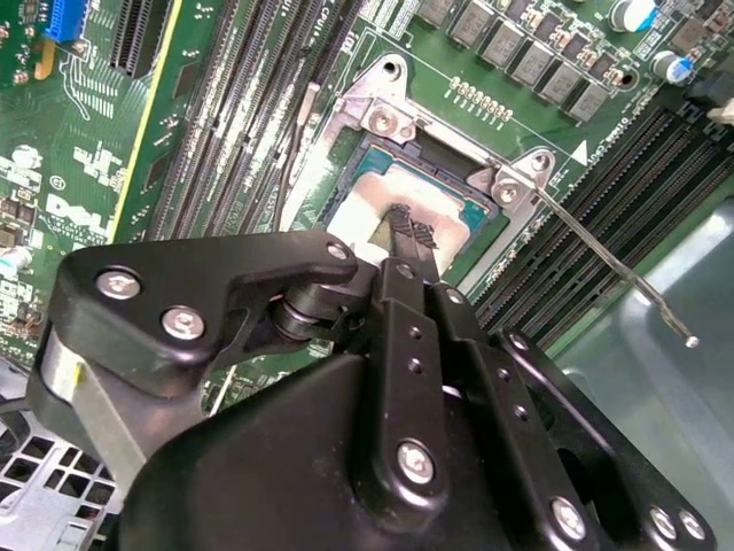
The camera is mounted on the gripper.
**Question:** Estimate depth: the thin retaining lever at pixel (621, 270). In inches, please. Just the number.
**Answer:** 4.2

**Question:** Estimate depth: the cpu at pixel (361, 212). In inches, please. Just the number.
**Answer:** 5.9

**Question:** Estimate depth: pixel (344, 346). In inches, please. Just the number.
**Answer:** 4.4

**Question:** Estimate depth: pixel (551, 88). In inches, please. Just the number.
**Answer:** 5.0

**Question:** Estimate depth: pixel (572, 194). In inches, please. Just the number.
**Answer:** 6.0

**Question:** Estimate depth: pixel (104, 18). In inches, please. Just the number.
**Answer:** 5.0

